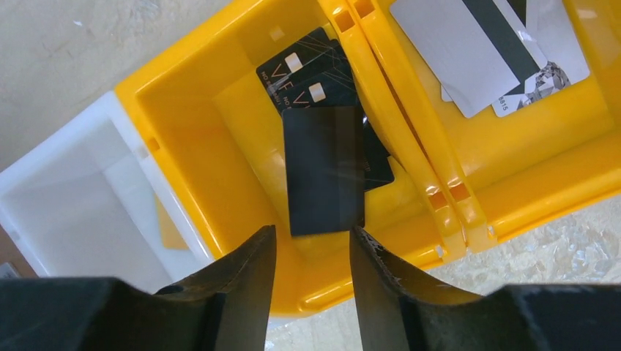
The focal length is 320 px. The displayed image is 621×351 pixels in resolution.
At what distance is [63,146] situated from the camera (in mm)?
178

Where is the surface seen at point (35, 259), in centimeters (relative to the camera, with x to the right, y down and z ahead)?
(-18.2, 5.1, 20.3)

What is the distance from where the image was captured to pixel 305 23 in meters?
0.19

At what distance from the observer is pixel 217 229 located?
16.9 centimetres

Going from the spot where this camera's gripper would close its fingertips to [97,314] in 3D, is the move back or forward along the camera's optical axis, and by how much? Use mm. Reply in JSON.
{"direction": "back", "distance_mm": 116}

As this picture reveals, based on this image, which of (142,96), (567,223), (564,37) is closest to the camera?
(142,96)

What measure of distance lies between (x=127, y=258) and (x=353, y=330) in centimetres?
19.6

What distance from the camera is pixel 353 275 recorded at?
0.14 m

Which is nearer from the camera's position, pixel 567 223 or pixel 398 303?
pixel 398 303

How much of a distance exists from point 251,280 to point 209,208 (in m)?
0.09

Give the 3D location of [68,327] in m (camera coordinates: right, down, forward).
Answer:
(-0.024, 0.014, 0.030)

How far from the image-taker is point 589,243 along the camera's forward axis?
0.21 m

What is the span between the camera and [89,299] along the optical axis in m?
0.03

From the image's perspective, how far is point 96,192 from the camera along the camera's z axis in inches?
10.00

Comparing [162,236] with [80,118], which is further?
[162,236]

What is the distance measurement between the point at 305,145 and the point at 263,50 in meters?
0.06

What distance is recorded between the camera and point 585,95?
190 millimetres

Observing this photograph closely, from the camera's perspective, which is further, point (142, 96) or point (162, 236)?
point (162, 236)

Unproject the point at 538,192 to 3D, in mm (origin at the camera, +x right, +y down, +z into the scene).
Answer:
(124, 7, 176)

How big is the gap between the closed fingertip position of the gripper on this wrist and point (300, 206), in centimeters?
6.1

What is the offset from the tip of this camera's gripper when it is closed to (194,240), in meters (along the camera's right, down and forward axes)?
(-0.064, 0.006, 0.022)

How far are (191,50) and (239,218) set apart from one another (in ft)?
0.32

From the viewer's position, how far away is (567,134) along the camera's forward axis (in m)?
0.20

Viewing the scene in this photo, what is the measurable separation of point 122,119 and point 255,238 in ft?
0.34

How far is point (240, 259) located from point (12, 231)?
197 mm

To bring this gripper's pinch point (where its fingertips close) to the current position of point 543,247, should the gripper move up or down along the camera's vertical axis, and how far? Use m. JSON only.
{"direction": "down", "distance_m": 0.021}

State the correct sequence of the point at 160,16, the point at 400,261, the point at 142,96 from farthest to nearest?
the point at 160,16
the point at 142,96
the point at 400,261
